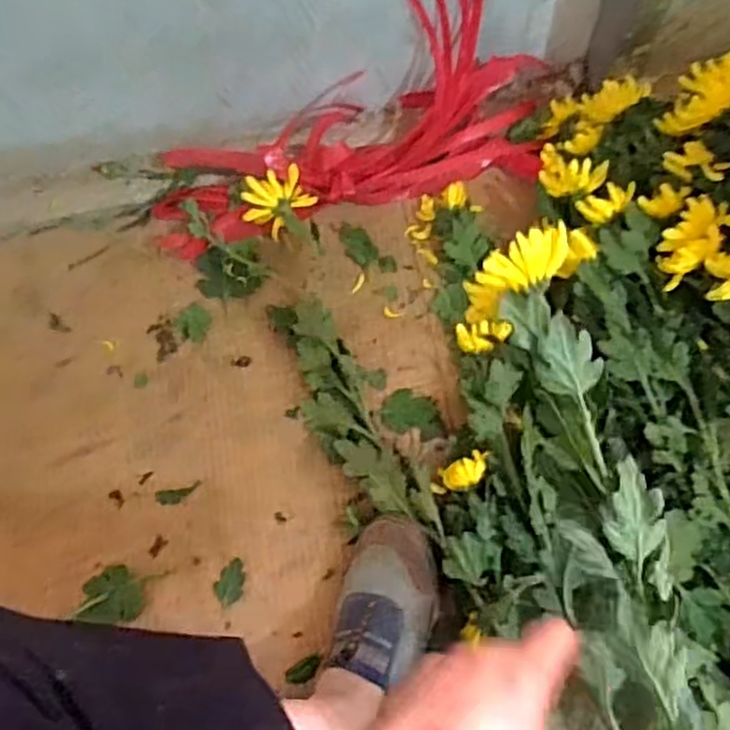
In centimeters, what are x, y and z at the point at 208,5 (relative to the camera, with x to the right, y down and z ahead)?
(-14.2, -32.5, 62.7)

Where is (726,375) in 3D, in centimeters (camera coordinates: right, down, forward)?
(32.7, 1.0, 62.8)

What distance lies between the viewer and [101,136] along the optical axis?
0.767 meters

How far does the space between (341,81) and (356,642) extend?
0.550 meters

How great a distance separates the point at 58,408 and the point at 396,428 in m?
0.347

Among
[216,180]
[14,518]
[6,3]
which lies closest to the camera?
[6,3]

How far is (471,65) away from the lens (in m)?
0.722

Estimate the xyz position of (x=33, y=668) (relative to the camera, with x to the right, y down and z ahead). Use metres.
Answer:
(-0.137, 0.125, 0.301)

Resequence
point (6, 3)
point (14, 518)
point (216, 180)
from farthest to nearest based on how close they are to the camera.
point (216, 180) → point (14, 518) → point (6, 3)

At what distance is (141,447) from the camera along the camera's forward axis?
0.713 m

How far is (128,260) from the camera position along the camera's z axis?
77.7cm

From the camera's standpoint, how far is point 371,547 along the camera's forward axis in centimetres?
62.0

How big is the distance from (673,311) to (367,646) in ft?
1.315

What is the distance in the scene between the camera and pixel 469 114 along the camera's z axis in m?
0.760

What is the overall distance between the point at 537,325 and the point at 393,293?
1.055 ft

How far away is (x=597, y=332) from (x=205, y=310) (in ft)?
1.314

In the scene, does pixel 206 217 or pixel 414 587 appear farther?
pixel 206 217

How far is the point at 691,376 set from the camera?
632 mm

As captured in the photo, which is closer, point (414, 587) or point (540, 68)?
point (414, 587)

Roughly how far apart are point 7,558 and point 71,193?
398mm

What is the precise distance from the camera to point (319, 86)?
2.429 feet

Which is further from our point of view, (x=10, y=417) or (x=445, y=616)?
(x=10, y=417)

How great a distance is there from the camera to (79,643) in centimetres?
34.2
